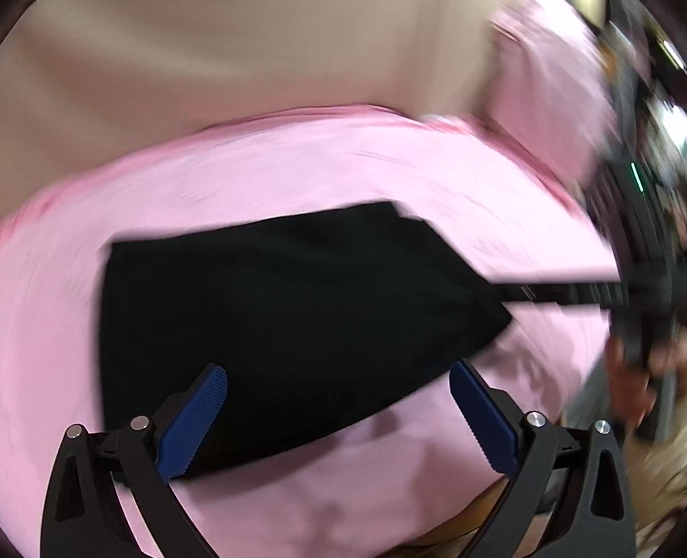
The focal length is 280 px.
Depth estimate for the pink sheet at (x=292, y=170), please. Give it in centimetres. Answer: Around 42.5 centimetres.
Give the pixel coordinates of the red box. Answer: I don't see any red box in this image.
